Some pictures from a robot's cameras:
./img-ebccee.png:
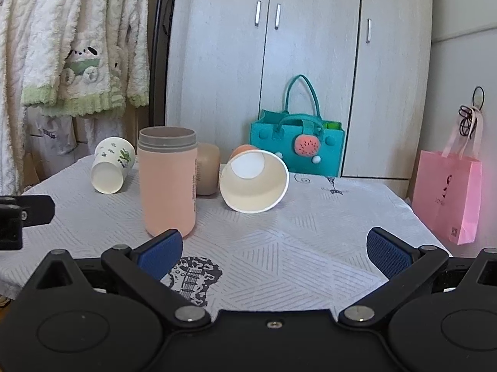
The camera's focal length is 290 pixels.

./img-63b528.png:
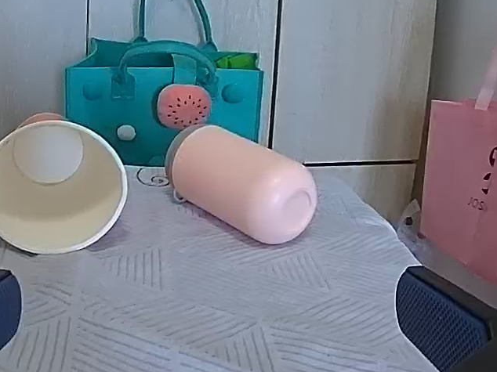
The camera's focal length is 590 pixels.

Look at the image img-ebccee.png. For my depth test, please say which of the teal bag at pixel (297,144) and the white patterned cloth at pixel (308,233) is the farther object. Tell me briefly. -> the teal bag
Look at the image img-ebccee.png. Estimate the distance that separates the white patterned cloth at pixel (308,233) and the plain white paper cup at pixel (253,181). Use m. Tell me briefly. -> ~0.099 metres
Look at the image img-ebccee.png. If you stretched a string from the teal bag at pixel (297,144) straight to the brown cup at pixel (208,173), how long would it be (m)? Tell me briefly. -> Just about 0.493 metres.
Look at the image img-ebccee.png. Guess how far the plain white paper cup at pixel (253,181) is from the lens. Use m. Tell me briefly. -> Depth: 0.368 metres.
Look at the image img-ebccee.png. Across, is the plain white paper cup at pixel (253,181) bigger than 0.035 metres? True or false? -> True.
